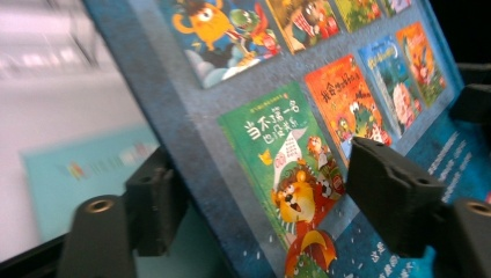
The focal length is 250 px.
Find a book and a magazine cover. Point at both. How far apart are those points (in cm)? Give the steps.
Book: pixel (271, 130), depth ≈ 9.0 cm
Magazine cover: pixel (411, 37), depth ≈ 16.8 cm
Offset across the image ≈ 12.2 cm
Depth offset = 16.8 − 9.0 = 7.8 cm
Straight-line distance = √(offset across the image² + depth offset²) = √(12.2² + 7.8²) = 14.5 cm
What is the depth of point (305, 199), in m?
0.10
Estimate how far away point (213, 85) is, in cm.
8.2
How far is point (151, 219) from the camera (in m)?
0.07
